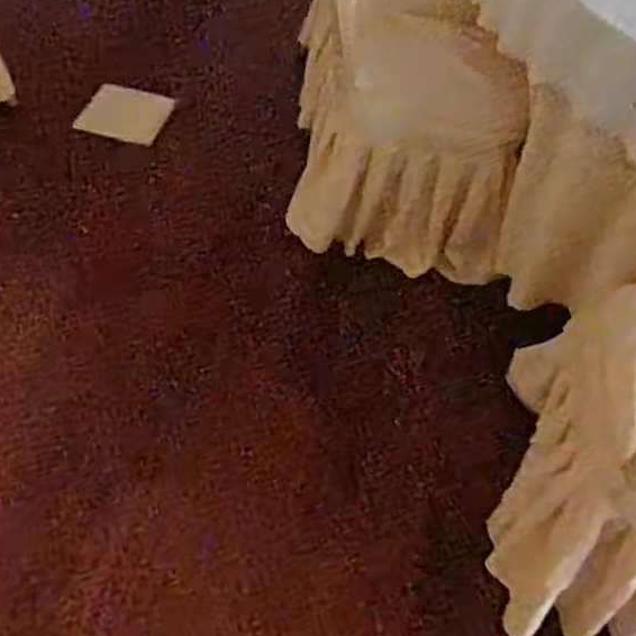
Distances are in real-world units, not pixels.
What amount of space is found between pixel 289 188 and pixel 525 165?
0.715 meters

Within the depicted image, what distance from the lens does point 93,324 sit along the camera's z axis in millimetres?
2340

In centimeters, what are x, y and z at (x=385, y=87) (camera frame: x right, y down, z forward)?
(17.3, -58.4, 199.8)

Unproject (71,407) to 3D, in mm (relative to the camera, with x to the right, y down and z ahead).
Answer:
(-704, 252, 2302)

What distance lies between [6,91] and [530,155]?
59.82 inches

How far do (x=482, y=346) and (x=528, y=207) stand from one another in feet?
1.245

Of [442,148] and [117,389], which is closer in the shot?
[442,148]

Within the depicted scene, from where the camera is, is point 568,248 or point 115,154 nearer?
point 568,248

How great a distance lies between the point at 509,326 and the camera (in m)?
2.021

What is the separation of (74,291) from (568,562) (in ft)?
5.024

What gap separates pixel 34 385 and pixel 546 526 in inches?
55.94

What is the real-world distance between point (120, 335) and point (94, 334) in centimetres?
7.9

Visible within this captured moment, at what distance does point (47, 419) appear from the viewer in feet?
7.286

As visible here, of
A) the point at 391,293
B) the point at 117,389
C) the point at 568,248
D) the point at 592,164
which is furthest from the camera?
the point at 117,389

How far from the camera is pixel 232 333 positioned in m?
2.365

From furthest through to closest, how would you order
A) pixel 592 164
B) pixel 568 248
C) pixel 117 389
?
pixel 117 389
pixel 568 248
pixel 592 164

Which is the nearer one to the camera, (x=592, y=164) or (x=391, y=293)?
(x=592, y=164)

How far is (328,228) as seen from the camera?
215.6cm

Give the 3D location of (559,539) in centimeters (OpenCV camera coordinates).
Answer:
(40.0, 36.5, 142.1)

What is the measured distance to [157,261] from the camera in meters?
2.352

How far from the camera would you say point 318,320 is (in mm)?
2264

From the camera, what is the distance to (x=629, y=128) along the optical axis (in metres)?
1.584

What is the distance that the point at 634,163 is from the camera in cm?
163.1
